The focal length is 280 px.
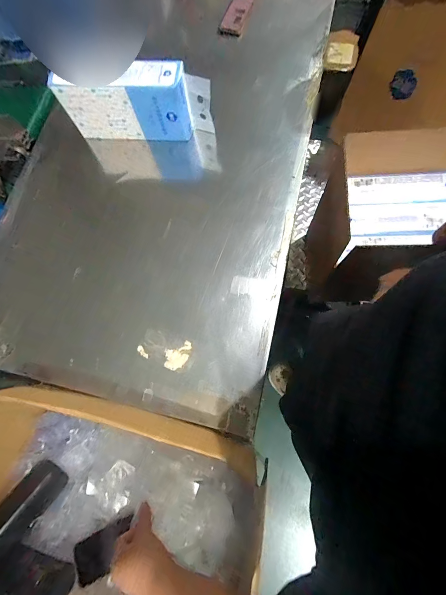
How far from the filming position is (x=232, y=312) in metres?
0.655

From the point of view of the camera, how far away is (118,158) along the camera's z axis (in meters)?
0.877

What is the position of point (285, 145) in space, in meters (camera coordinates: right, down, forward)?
(0.172, -0.420, 0.775)

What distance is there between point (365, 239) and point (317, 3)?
31.24 inches

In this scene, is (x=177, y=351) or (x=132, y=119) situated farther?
(x=132, y=119)

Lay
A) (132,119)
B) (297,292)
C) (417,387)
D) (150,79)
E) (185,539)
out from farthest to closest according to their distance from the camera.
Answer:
(297,292) → (132,119) → (150,79) → (185,539) → (417,387)

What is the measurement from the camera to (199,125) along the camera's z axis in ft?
2.556

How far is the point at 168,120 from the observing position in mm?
734

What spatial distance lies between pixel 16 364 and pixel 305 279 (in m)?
0.885

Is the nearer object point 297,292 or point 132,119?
point 132,119

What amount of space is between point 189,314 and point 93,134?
58.7 centimetres

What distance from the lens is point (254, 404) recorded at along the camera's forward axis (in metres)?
0.594

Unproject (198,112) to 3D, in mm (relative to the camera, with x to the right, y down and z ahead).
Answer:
(-65, -486, 737)

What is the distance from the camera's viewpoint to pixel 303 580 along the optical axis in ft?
0.974

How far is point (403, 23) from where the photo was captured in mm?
784

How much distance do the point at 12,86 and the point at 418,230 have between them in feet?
4.130

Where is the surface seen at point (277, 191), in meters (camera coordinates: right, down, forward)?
(0.142, -0.273, 0.729)

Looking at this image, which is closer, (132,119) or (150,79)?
(150,79)

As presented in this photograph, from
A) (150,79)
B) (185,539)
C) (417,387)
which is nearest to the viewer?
(417,387)

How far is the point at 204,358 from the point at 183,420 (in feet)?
0.444

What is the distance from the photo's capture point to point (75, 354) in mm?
655

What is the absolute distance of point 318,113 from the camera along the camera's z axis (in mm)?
1650

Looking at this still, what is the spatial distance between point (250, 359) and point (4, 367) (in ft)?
1.917
